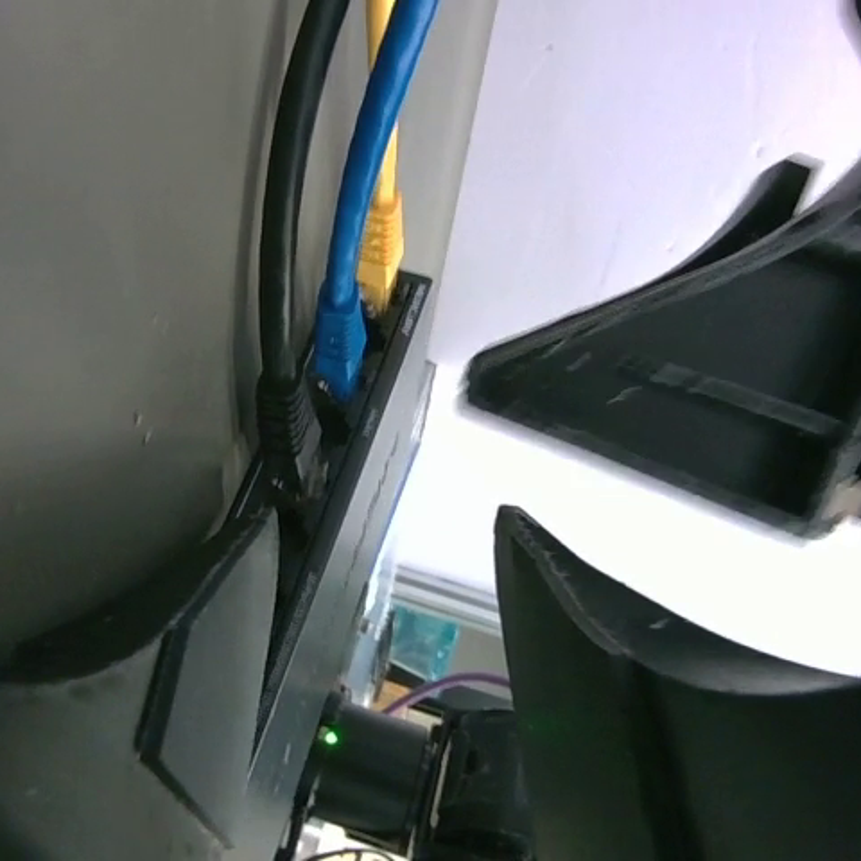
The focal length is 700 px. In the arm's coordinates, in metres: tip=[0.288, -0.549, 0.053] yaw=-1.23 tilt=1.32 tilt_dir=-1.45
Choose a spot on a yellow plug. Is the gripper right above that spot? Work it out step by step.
Yellow plug: pixel (382, 241)
Where the gripper would land: (283, 497)
Offset right in the picture ≈ 0.064 m
Offset up in the picture ≈ 0.015 m
Picture right, in the arm's axes = (cos(yaw), sin(yaw)) = (cos(-1.23), sin(-1.23)) = (0.334, -0.942)
Picture up, in the arm's axes = (-sin(yaw), cos(yaw)) = (0.942, 0.334)
Move = offset right * picture right + offset up * picture up = 0.064 * (0.334, -0.942) + 0.015 * (0.942, 0.334) = (0.036, -0.055) m
New position = tip + move = (0.288, -0.549) + (0.036, -0.055) = (0.324, -0.604) m
Length of the move = sqrt(0.036^2 + (-0.055)^2) = 0.066 m
Lined up (within 0.02 m)? 0.066 >= 0.02, so no
